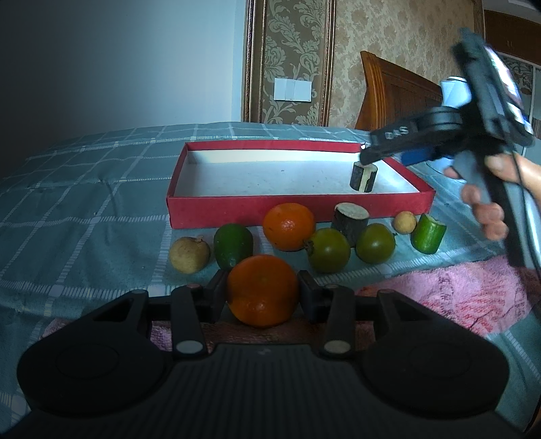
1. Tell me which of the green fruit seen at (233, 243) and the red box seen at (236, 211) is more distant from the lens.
red box
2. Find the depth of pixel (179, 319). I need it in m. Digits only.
0.075
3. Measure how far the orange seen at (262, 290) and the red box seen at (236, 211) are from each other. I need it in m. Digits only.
0.111
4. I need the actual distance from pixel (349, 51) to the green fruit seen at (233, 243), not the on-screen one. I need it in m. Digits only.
1.229
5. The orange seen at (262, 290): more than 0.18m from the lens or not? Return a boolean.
False
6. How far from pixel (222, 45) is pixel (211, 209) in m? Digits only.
0.861
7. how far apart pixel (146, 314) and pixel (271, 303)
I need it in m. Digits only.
0.064
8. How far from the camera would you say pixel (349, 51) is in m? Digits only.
0.990
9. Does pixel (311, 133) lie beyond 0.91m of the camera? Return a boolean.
False
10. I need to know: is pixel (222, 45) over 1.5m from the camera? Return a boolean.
False
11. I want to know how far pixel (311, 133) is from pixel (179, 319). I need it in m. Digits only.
0.620
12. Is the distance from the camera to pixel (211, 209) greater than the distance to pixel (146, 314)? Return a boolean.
True
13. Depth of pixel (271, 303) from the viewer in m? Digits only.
0.124
